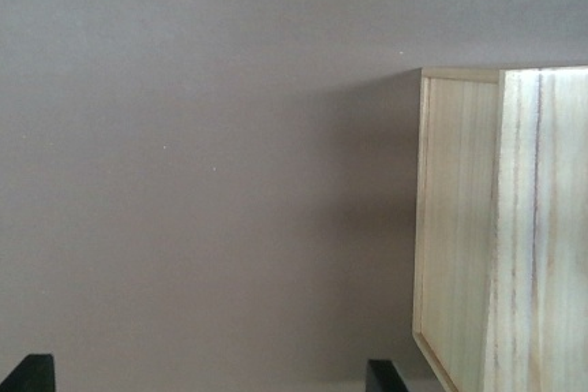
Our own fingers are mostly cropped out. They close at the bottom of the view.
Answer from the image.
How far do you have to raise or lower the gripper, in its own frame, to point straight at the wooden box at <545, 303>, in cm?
down 6.2 cm
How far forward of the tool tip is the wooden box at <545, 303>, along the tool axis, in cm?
28.8 cm
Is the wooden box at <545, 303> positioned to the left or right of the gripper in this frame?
right
